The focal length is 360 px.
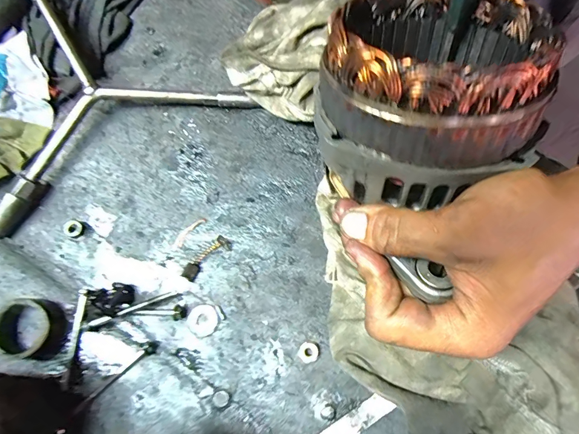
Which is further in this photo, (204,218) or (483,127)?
(204,218)

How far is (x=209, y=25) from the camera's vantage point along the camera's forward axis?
325 mm

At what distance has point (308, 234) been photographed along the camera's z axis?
0.267m

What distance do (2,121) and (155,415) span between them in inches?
10.09

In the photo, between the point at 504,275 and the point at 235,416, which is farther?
the point at 235,416

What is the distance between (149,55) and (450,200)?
0.941ft

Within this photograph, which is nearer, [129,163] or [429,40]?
[429,40]

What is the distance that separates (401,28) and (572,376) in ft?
0.711

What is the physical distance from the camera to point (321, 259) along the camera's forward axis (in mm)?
259

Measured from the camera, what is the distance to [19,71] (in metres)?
0.305

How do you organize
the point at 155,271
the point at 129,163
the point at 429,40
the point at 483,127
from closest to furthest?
the point at 483,127, the point at 429,40, the point at 155,271, the point at 129,163

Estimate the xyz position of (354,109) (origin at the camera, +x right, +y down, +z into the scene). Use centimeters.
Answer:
(3.1, -5.0, 16.2)

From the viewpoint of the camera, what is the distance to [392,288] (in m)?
0.172

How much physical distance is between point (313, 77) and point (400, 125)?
0.415ft

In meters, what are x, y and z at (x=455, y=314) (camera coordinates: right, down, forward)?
(0.077, 0.045, 0.158)

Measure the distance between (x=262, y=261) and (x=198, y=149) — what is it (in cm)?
10.8

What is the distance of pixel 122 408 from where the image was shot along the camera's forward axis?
244 mm

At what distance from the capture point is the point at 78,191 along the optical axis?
30.1 centimetres

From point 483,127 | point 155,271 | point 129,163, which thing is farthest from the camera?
point 129,163

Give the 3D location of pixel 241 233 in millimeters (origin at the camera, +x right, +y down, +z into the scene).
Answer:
(-36, 12, 274)

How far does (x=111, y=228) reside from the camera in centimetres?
28.8

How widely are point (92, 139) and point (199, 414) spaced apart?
0.227 meters

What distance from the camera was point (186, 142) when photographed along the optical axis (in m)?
0.301
